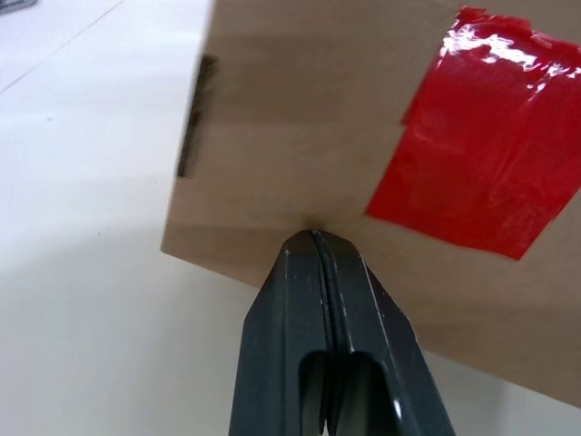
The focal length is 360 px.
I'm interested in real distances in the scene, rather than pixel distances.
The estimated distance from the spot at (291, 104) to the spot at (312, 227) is 1.2 inches.
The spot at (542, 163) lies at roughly 3.1 inches from the camera.
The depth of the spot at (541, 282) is 3.6 inches.
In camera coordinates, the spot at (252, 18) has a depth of 3.0 inches.
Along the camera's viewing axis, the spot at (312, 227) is 3.7 inches out.
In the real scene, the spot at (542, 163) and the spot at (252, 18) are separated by 2.8 inches, point to point.
